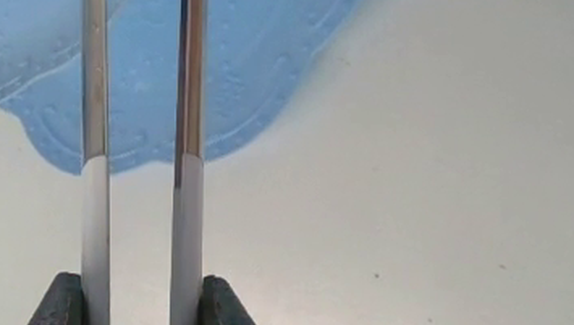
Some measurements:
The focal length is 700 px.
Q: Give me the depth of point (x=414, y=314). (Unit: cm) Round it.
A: 32cm.
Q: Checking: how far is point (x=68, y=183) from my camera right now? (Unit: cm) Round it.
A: 39cm.
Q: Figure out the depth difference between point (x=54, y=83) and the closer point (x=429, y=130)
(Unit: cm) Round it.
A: 6cm.
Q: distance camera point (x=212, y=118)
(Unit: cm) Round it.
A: 34cm.
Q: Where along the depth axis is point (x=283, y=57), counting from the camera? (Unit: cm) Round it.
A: 33cm.
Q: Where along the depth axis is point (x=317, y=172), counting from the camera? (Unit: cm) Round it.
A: 33cm.
